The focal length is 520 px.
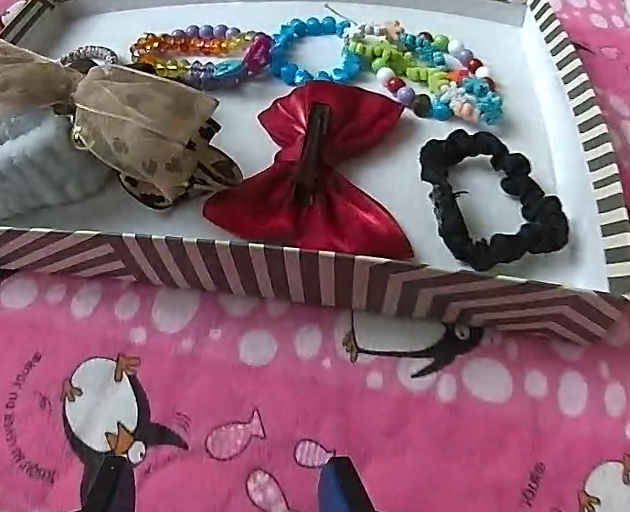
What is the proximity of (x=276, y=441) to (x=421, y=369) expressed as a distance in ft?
0.186

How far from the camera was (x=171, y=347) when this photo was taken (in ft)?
0.613

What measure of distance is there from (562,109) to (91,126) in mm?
218

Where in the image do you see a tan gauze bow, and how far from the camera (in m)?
[128,119], 0.176 m

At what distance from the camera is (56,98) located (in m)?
0.189

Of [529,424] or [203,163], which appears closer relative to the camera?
[529,424]

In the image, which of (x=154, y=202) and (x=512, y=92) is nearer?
(x=154, y=202)

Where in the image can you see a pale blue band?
[9, 161]

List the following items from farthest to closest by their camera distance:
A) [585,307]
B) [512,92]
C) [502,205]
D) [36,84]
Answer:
1. [512,92]
2. [502,205]
3. [36,84]
4. [585,307]

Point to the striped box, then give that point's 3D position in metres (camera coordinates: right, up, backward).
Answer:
(255, 280), at (-0.020, -0.009, -0.181)

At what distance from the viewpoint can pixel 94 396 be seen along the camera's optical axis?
6.93 inches

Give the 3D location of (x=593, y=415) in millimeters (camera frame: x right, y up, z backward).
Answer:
(106, -53, -169)

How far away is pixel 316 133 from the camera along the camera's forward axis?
8.56 inches

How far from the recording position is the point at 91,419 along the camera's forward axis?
0.171 m

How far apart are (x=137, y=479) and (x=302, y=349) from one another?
0.243 feet

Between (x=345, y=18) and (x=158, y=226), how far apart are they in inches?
7.25

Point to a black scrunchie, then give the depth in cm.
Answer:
(493, 204), 21.7 cm

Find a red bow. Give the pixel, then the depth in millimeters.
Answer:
[306,178], 206 millimeters

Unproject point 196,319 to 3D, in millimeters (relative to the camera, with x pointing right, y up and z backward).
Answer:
(-44, -24, -193)

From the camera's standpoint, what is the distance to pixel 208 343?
0.187 meters

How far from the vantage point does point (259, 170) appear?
23.3 centimetres

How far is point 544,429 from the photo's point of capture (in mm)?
167

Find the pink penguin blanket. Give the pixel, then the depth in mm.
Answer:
(383, 382), 178 mm
